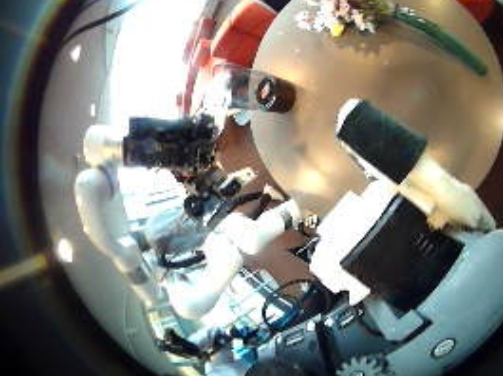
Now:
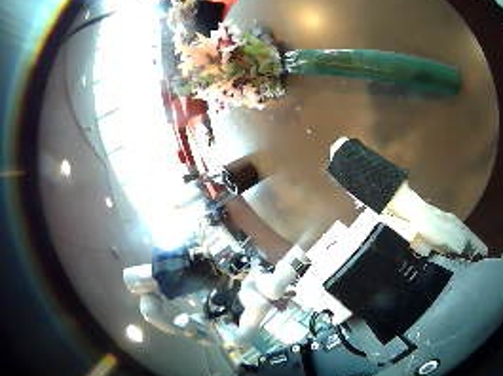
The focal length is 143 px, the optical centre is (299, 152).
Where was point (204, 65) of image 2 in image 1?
out of view
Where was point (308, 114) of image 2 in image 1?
[388, 52]
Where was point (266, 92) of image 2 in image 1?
[367, 23]
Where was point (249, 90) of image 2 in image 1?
[357, 13]
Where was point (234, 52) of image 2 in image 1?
out of view
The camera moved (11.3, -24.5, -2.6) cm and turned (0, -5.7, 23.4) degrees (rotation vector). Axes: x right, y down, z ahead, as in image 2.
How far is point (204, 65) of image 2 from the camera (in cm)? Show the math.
Match in image 1: out of view, so can't triangulate
Depth: about 22.4 cm
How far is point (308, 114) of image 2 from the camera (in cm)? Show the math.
Match in image 1: (388, 52)
Lens distortion: too large to triangulate
Depth: about 27.9 cm
